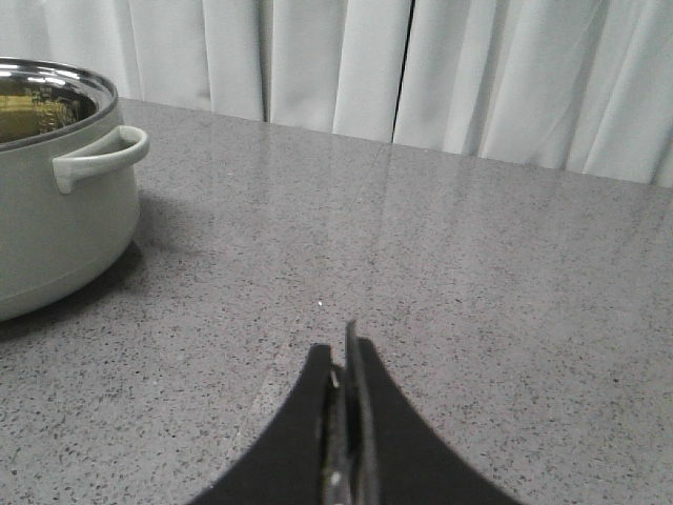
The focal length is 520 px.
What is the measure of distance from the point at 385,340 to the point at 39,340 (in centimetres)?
24.3

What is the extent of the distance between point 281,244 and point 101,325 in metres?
0.17

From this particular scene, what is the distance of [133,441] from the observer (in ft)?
0.98

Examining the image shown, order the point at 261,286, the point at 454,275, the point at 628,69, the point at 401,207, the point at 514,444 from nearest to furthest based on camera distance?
the point at 514,444 → the point at 261,286 → the point at 454,275 → the point at 401,207 → the point at 628,69

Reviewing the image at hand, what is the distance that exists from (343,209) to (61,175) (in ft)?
0.97

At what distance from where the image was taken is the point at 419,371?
0.36 m

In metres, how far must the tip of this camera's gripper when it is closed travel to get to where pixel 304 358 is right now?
0.26

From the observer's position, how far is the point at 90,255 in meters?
0.38

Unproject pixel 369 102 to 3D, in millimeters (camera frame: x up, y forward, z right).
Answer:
(194, 732, 51)

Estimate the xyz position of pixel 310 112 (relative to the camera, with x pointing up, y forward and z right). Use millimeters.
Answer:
(190, 767, -33)

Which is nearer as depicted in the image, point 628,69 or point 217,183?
point 217,183

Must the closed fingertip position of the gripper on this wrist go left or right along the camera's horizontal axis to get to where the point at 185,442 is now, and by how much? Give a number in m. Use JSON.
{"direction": "left", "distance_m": 0.088}

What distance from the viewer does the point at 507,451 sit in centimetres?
31.3

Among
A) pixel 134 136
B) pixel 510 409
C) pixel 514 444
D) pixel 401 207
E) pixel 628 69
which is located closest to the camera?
pixel 514 444

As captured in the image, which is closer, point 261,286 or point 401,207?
point 261,286

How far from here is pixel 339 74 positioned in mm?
732

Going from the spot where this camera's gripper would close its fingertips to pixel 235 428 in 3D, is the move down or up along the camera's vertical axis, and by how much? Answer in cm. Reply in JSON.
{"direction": "down", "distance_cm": 8.1}

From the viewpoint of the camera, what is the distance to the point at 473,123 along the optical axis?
28.31 inches

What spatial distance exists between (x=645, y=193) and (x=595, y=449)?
0.47m

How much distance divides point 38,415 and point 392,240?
0.33 m

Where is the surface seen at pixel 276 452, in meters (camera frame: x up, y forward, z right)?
(-0.030, 0.073, -0.008)

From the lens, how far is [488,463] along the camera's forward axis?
1.003 feet

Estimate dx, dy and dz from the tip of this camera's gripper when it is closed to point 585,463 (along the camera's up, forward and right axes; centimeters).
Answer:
(-10.1, 19.5, 14.7)

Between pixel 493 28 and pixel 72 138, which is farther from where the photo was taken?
pixel 493 28

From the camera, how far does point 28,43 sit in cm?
81.6

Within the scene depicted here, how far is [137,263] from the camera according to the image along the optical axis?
447 millimetres

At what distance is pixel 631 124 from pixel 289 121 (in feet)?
1.52
